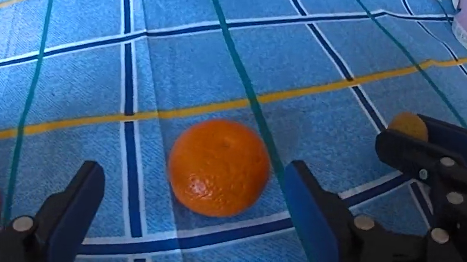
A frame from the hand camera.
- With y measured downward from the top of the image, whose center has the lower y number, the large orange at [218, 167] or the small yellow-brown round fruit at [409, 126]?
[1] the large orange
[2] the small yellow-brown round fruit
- 2
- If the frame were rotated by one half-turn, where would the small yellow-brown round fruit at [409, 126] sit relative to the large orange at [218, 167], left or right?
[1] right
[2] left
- 2
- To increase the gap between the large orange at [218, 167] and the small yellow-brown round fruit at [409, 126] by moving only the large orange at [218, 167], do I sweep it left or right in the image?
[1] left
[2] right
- 1
